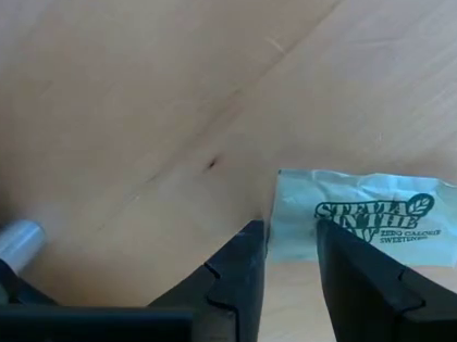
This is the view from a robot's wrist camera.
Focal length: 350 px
### What about the pale green packet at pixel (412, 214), within 6 cm of the jaw tips? Reply YES or NO.
YES

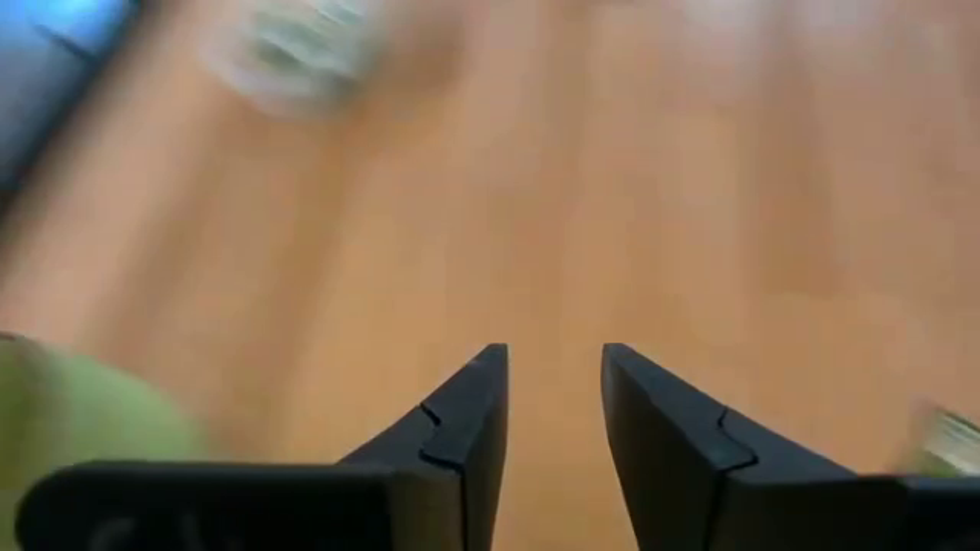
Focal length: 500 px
### What about the green packet, within 30 cm of the jaw tips? Reply YES or NO.
YES

